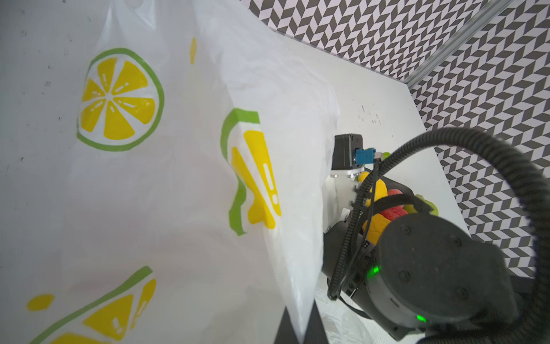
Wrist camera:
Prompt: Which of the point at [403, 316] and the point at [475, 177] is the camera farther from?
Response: The point at [475, 177]

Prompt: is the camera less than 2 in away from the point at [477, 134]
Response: No

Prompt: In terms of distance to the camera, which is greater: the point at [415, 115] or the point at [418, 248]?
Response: The point at [415, 115]

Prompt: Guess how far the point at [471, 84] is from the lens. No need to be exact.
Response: Roughly 24 in

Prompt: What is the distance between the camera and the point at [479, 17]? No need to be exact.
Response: Roughly 23 in

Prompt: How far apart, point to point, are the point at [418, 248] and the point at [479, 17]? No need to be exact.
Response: Roughly 33 in

